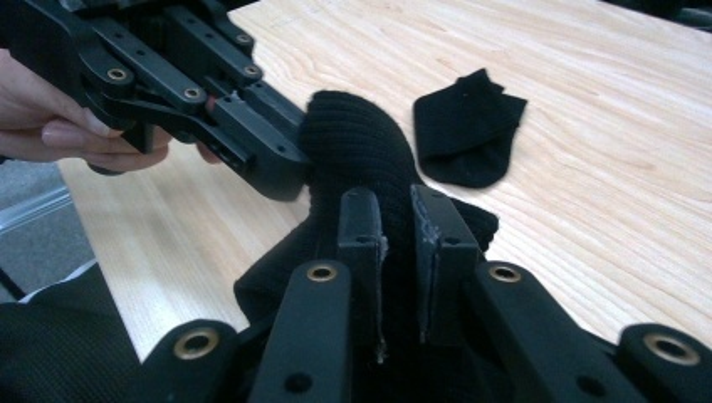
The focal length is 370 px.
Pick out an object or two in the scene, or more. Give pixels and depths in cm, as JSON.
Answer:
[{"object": "knit", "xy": [353, 133], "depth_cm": 10.4}]

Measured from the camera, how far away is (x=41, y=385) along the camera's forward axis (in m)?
0.205

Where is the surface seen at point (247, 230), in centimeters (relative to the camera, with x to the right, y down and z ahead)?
(-7.4, 2.1, 25.2)

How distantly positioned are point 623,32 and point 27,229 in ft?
4.494

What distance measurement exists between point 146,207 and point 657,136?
0.406 m

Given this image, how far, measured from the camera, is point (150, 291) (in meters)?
0.226

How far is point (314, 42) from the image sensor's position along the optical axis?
1.365 feet

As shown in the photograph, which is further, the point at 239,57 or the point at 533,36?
the point at 533,36

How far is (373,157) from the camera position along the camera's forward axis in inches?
3.95

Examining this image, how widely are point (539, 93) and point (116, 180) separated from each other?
14.77 inches

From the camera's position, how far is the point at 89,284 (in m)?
0.260

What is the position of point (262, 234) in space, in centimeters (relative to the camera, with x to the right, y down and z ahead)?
(-6.3, 2.3, 25.0)

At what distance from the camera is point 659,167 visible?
0.275m

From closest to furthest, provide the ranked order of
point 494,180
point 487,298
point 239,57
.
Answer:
point 487,298, point 239,57, point 494,180

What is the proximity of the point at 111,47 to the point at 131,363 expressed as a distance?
17.3cm

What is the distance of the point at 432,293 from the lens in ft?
0.255

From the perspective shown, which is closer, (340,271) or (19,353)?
(340,271)

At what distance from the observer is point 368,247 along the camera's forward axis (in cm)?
7.3
